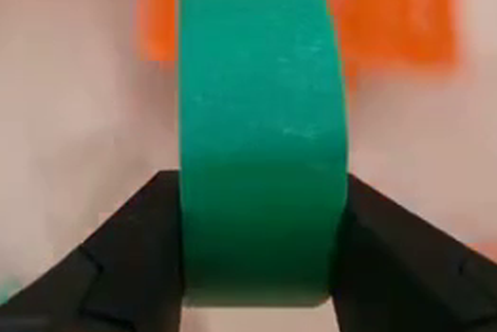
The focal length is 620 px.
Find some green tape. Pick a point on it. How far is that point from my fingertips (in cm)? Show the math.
Where the fingertips would meet: pixel (262, 202), depth ≈ 10.9 cm
Green tape: pixel (257, 139), depth ≈ 9.0 cm
Ahead = object depth - fingertip depth = 9.0 - 10.9 = -1.9 cm
Right of the fingertips ≈ -0.3 cm
Down from the fingertips ≈ -1.2 cm
Distance = sqrt(ahead^2 + right^2 + down^2) = sqrt((-1.9)^2 + (-0.3)^2 + (-1.2)^2) = 2.3 cm
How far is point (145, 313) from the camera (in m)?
0.067
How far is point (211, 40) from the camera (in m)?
0.096
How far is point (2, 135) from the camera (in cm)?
25.9
